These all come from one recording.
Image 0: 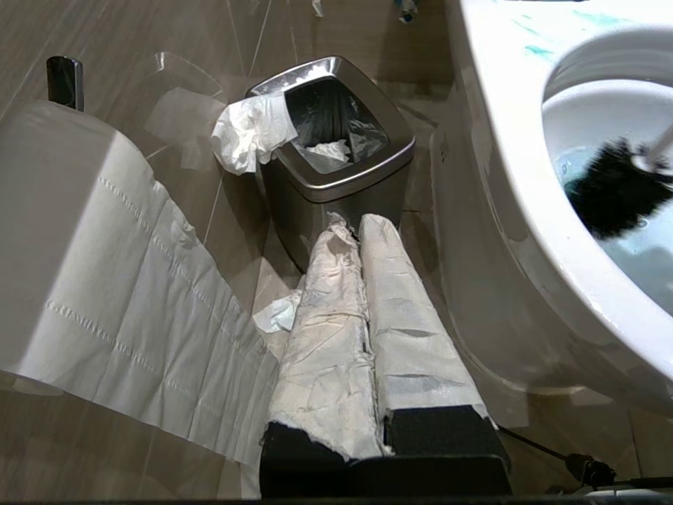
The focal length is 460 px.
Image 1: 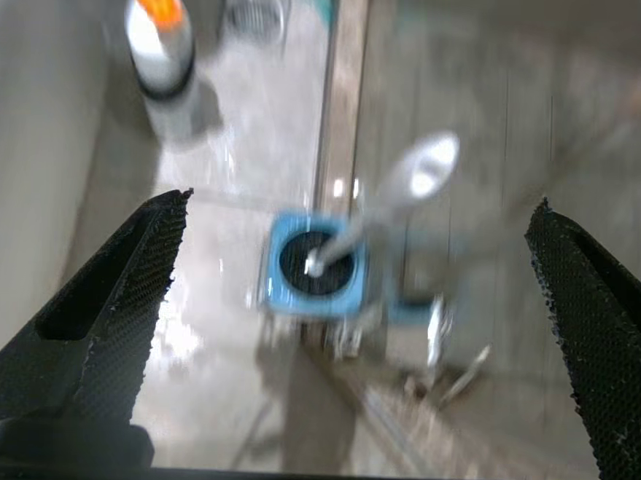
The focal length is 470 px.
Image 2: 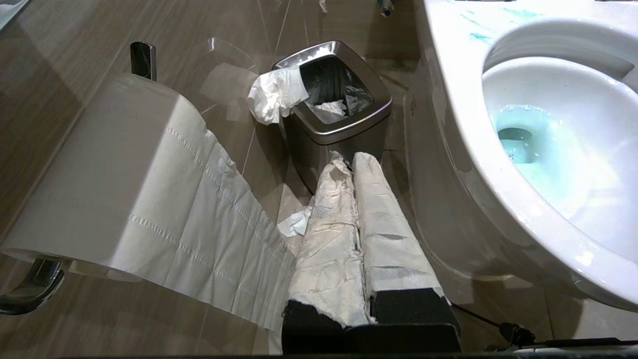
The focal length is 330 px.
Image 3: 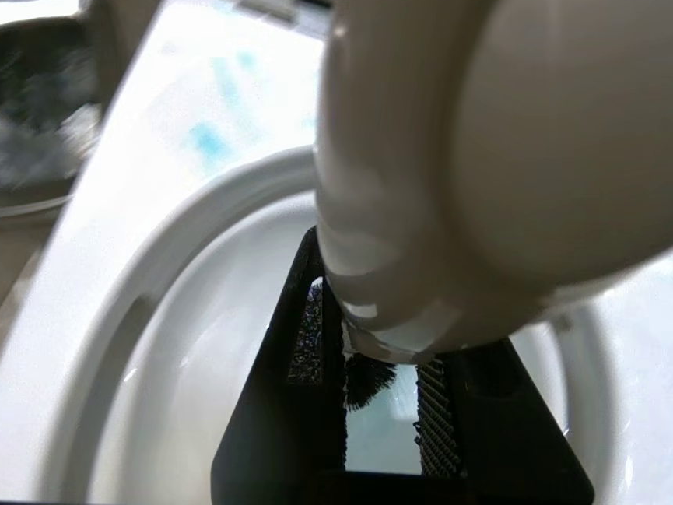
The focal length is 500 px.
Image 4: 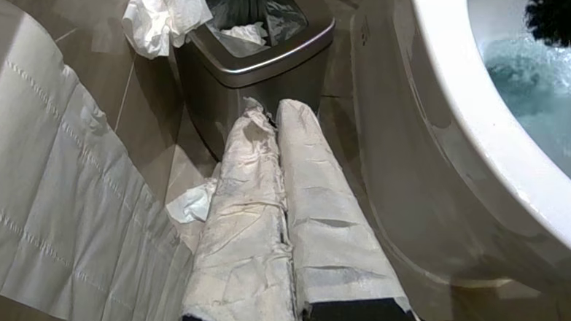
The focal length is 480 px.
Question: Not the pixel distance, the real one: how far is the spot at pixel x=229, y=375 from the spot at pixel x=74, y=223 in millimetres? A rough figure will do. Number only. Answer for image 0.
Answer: 203

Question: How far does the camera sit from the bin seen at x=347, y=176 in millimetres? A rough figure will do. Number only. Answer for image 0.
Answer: 592

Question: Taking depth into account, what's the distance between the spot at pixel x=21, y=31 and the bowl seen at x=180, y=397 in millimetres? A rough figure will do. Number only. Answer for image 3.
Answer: 389

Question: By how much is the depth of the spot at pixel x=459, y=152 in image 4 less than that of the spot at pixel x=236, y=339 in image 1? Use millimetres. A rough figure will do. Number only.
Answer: 203

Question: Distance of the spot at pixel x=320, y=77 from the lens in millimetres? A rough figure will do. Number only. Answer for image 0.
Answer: 685

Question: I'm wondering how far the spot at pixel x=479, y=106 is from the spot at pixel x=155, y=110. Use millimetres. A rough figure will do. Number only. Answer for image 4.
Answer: 474

